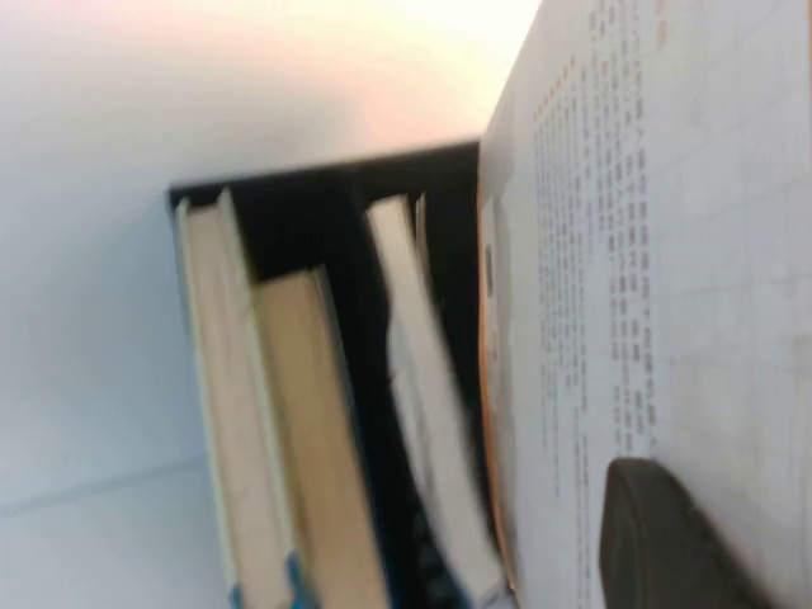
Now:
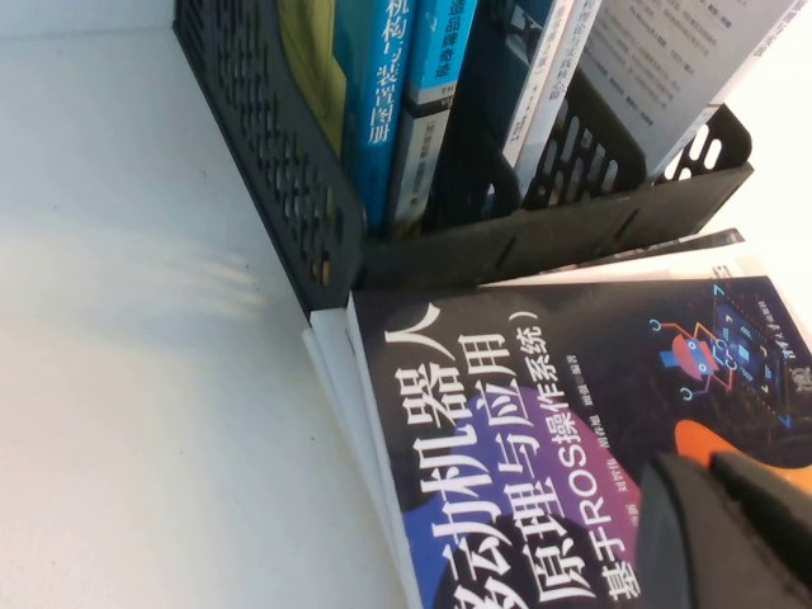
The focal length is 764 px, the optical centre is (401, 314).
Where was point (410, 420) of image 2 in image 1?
out of view
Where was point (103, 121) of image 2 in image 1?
[168, 564]
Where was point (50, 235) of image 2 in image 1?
out of view
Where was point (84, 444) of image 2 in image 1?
out of view
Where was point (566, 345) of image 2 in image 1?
out of view
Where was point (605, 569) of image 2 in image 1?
out of view
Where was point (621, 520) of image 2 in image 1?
out of view
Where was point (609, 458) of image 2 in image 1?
out of view
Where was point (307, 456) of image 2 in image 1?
out of view
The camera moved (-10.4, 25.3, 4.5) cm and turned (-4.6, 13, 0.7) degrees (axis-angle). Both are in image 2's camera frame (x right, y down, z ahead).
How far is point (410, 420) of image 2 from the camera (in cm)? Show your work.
In image 1: out of view, so can't triangulate
Depth by eye ~ 32.3 cm
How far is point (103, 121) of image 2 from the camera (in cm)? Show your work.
In image 1: (168, 564)
Lens distortion: small
Corrected for the turn = (168, 564) rotated by (4.6, -13, -0.7) degrees = (-28, 523)
Disparity in y = 523 - 121 = 402 px
Pixels from centre = 523 - 314 = 209 px
Depth = (focal length * move down - pixels from centre * move ahead) / disparity = (764 * 25.3 - 209 * 4.5) / 402 = (19329.2 - 940.5) / 402 = 18388.7 / 402 = 45.7 cm
